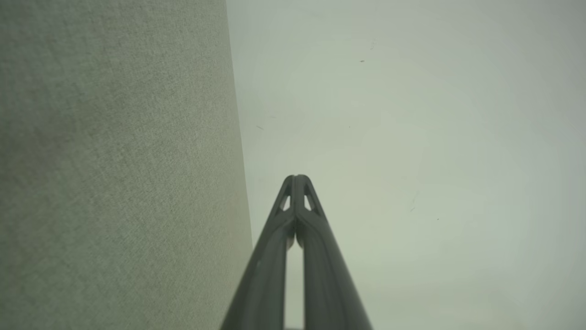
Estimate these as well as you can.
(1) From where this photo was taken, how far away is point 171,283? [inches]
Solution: 7.2 in
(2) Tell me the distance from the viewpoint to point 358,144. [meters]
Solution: 0.591 m
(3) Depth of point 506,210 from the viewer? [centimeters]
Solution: 64.8 cm
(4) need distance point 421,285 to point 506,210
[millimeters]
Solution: 429 mm
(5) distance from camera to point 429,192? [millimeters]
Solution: 667 mm
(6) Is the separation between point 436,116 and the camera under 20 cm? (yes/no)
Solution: No
